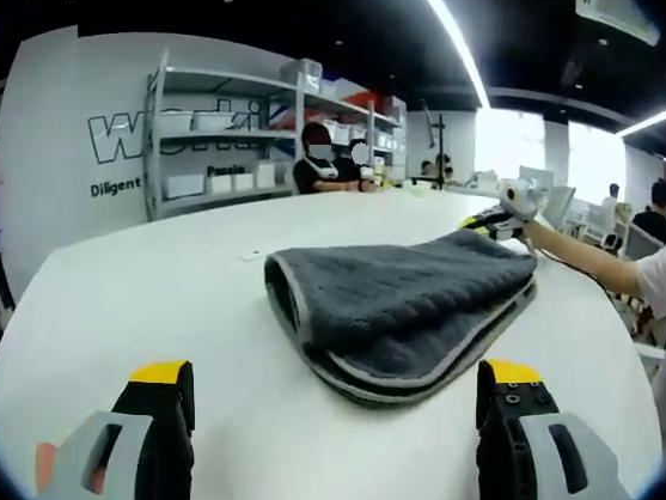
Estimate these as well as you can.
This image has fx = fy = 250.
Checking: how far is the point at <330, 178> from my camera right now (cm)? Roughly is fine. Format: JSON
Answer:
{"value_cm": 171}
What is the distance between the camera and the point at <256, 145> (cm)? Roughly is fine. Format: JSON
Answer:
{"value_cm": 274}
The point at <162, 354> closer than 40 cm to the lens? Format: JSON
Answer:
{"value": true}
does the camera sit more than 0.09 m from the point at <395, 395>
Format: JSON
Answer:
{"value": true}
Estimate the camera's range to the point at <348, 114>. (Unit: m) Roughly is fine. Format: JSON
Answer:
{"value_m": 3.48}
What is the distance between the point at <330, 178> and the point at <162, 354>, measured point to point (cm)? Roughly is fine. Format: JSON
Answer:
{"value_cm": 166}
